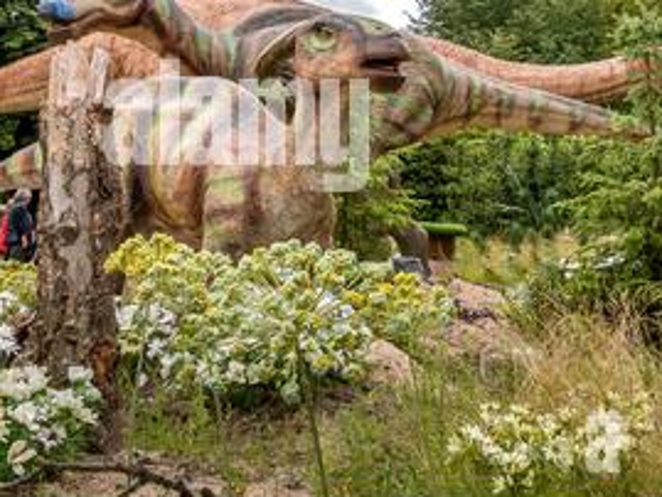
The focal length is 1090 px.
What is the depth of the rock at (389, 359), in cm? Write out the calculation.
Edge pixels: (366, 361), (411, 361)
Physical span: about 22.2 cm
Apparent span = 411 - 366 = 45 px
Distance from the camera = focal length * physical span / apparent span = 1090 * 22.2 / 45 = 537.7 cm
